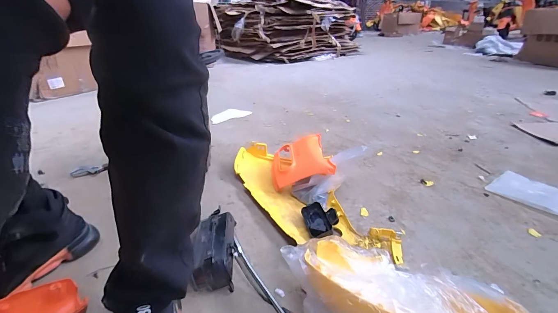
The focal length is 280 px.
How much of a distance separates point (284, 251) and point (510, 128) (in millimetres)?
1396

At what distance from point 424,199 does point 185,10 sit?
0.78 m

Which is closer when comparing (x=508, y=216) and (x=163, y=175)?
(x=163, y=175)

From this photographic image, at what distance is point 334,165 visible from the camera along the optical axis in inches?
29.09

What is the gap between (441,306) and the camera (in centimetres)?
37.8

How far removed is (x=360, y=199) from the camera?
0.79m

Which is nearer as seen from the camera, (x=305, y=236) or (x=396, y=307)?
(x=396, y=307)

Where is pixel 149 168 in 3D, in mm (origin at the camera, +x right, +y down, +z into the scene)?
(-138, 13, 295)

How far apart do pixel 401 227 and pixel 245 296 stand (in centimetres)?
39.8

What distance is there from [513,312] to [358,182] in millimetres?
511

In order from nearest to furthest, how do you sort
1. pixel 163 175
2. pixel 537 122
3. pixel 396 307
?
pixel 163 175, pixel 396 307, pixel 537 122

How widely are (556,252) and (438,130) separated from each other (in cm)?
78.3

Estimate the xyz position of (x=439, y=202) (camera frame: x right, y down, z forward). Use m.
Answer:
(0.448, 0.130, 0.775)

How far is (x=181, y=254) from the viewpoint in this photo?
0.39 metres

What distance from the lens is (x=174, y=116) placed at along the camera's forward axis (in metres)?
0.28

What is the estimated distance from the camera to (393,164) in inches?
37.88

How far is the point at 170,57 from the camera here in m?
0.25

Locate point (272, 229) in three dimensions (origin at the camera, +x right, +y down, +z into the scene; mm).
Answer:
(-15, 178, 673)

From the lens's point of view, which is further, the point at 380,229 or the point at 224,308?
the point at 380,229

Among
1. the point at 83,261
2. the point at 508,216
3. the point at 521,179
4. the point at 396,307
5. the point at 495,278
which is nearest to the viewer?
the point at 396,307

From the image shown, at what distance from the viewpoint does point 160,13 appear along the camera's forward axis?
0.771ft

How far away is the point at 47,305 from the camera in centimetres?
45.8

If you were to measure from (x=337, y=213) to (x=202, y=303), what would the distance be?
359 millimetres
